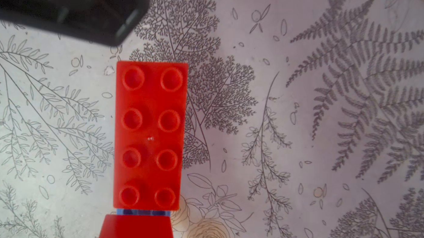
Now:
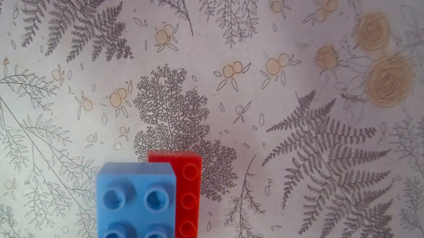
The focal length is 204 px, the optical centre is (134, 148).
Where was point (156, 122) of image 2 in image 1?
[154, 37]
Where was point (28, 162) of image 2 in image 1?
[1, 97]
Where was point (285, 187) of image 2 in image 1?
[315, 112]
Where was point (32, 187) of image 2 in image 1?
[8, 128]
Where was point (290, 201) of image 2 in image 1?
[321, 129]
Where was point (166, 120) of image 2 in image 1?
[167, 34]
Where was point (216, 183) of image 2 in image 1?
[231, 112]
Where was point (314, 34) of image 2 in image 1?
out of view
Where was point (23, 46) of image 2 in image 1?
out of view
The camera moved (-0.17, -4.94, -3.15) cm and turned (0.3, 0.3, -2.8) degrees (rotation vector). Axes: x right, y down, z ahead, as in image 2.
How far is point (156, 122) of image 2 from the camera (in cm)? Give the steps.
Same point in image 1: (154, 37)
Lens distortion: small, but non-square pixels can throw off triangulation
Depth by eye ≈ 17.2 cm
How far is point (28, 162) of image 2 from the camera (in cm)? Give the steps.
Same point in image 1: (1, 97)
Lens distortion: small
Corrected for the turn = (1, 97) rotated by (-0.3, -0.3, 2.8) degrees = (2, 91)
Parallax in y = 91 − 162 = -71 px
Pixels from centre = 91 − 148 = -57 px
Depth = (focal length × move down − pixels from centre × move ahead) / parallax = (204 × (-4.94) − (-57) × (-3.15)) / (-71) = (-1007.76 − 179.55) / (-71) = -1187.31 / (-71) = 16.7 cm
